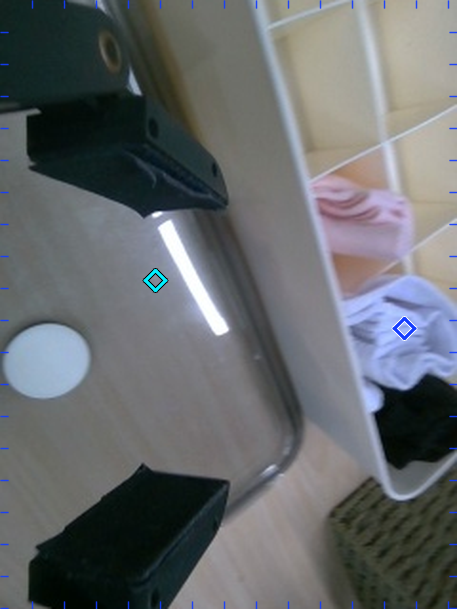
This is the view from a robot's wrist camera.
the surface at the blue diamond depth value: 203 mm.
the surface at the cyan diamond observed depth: 201 mm.
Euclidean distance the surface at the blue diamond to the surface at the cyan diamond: 124 mm.
